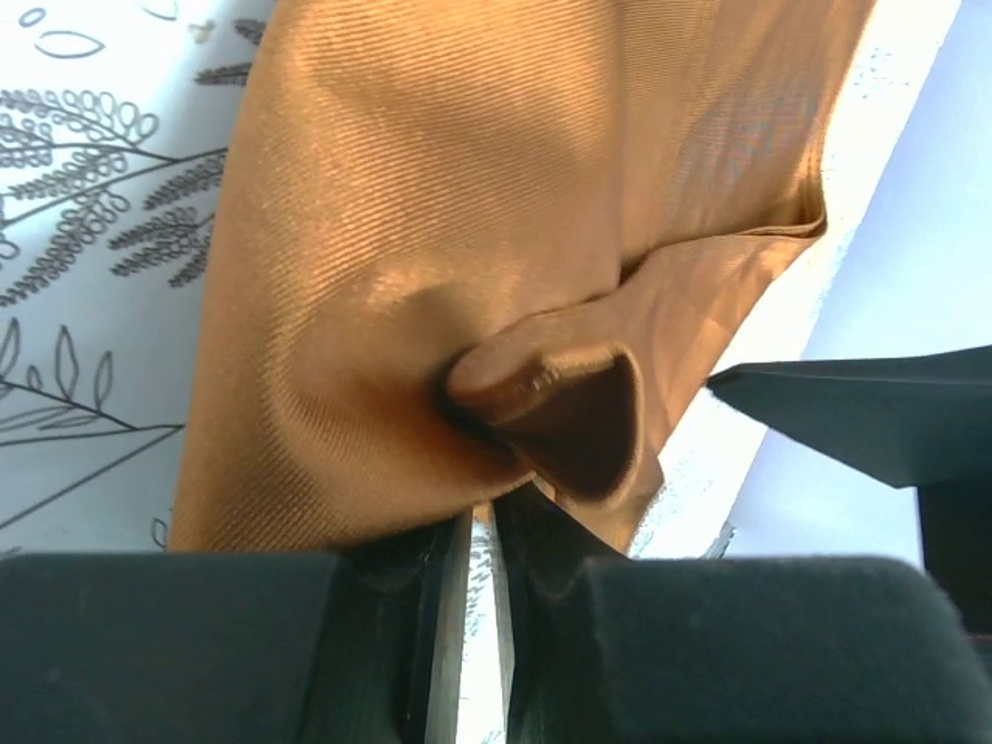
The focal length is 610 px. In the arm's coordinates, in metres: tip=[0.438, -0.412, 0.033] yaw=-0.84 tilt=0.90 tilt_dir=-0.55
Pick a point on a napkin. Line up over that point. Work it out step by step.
Napkin: pixel (467, 202)
Going straight down, the gripper lands at: (456, 438)
Gap right in the image ≈ -0.008 m
Gap up in the image ≈ 0.066 m
Image right, in the arm's axes = (cos(yaw), sin(yaw)) = (cos(-0.84), sin(-0.84)) = (0.667, -0.745)
Image up, in the arm's axes = (-sin(yaw), cos(yaw)) = (0.745, 0.667)
Move = gap right * image right + gap up * image up = -0.008 * (0.667, -0.745) + 0.066 * (0.745, 0.667) = (0.044, 0.050) m
Target = tip + move = (0.438, -0.412) + (0.044, 0.050) = (0.482, -0.362) m
Distance to move = sqrt(0.044^2 + 0.050^2) = 0.067 m
Lined up already (within 0.02 m)? 0.067 >= 0.02, so no
